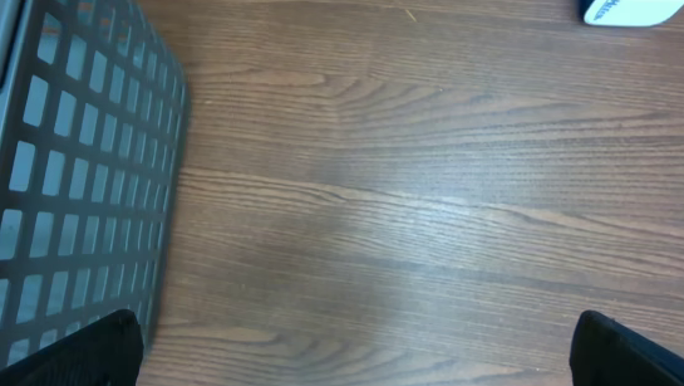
Out of the spot at 87,247 and the spot at 649,323, which is closer in?
Pretty sure it's the spot at 87,247.
How far from the camera would you say the spot at 388,274 is? A rough figure will do.
Somewhere near 0.43 metres.
From the camera's point of view, is the spot at 624,319 or the spot at 109,230 farther away?
The spot at 624,319 is deeper.
Has the spot at 482,331 got more than 0.23 metres of space between it and the camera? Return a boolean.
true
Range to the spot at 506,148? A rough figure will do.
0.43 metres from the camera.
